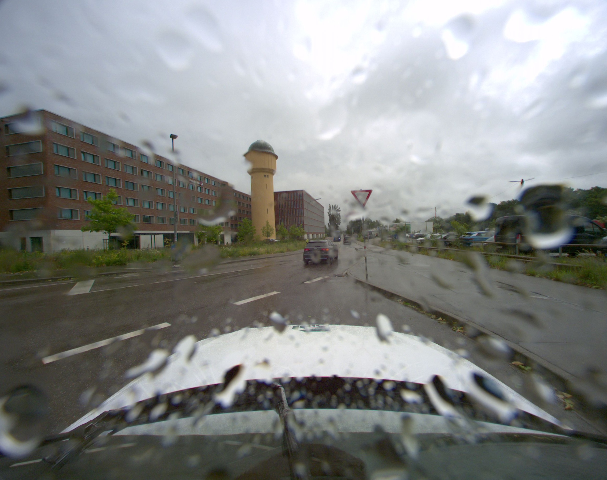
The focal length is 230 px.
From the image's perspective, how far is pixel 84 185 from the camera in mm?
35105

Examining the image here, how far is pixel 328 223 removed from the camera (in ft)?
29.2

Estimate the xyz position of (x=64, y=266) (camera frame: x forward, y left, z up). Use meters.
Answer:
(13.45, 14.43, -1.61)

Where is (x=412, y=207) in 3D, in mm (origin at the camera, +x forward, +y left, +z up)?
(8342, -3863, 1124)

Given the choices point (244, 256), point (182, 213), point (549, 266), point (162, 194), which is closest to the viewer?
point (549, 266)

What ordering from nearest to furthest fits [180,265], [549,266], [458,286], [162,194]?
1. [458,286]
2. [549,266]
3. [180,265]
4. [162,194]

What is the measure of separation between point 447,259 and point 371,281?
23.7 feet

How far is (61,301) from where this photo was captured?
19.5ft

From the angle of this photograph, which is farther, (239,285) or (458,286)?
(239,285)

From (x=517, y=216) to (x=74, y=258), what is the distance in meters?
26.6

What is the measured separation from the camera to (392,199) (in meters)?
8.52

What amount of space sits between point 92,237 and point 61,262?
97.1ft

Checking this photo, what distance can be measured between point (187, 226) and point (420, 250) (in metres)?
54.6

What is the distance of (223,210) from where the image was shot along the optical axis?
72.1 metres

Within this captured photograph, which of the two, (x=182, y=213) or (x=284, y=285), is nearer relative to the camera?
(x=284, y=285)

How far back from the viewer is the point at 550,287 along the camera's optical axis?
5.16 m

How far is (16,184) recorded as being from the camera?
3229 cm

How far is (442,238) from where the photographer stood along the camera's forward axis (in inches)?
945

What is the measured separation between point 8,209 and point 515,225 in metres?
58.5

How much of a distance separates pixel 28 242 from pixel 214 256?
34.8m

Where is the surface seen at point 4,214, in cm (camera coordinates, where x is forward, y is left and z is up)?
(3300, 4406, 353)

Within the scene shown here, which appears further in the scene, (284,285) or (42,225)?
(42,225)

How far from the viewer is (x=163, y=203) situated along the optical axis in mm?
49579
